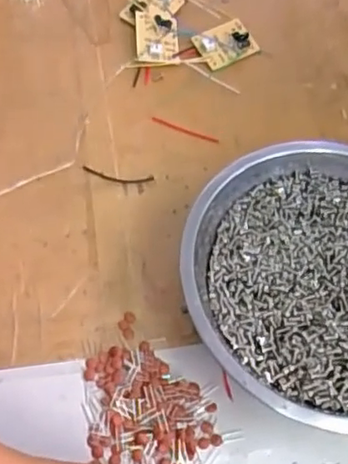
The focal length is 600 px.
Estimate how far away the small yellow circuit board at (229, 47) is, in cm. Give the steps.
Edges: (200, 55), (250, 33)
Actual span ≈ 3.8 cm
Span in the image = √((250 - 200)² + (55 - 33)²) = 55 px
Distance from the camera = focal length · actual span / span in the image = 600 · 3.8 / 55 = 41.5 cm
